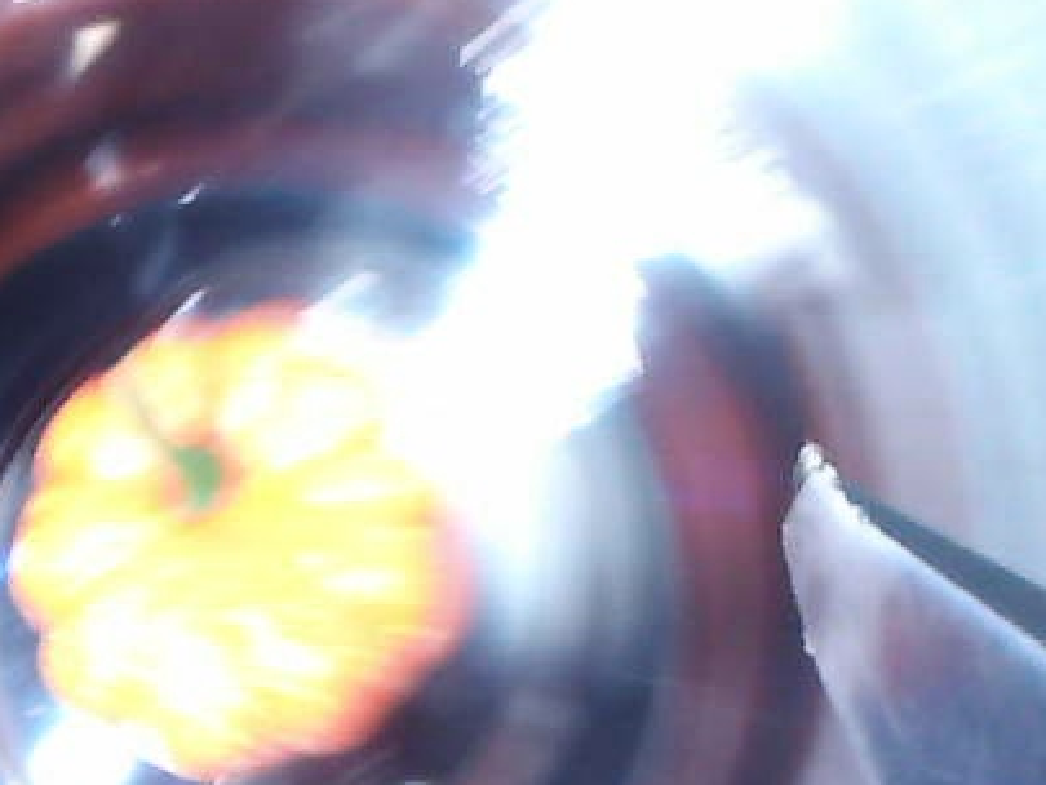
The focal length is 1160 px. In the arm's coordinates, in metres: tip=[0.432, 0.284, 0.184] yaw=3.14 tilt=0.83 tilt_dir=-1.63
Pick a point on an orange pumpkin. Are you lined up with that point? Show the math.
Orange pumpkin: at (231, 548)
Where the gripper would land if lowered straight down: (354, 596)
Error right in the image ≈ -0.020 m
Error up in the image ≈ 0.007 m
Image right, in the arm's axes = (cos(yaw), sin(yaw)) = (cos(3.14), sin(3.14)) = (-1.000, 0.002)
Image up, in the arm's axes = (-sin(yaw), cos(yaw)) = (-0.002, -1.000)
Move = error right × image right + error up × image up = -0.020 × (-1.000, 0.002) + 0.007 × (-0.002, -1.000) = (0.020, -0.007) m
Goal = tip + move = (0.432, 0.284) + (0.020, -0.007) = (0.452, 0.277) m
Distance to move = √(0.020² + (-0.007)²) = 0.021 m
Lined up (within 0.02 m)? 0.021 ≥ 0.02, so no
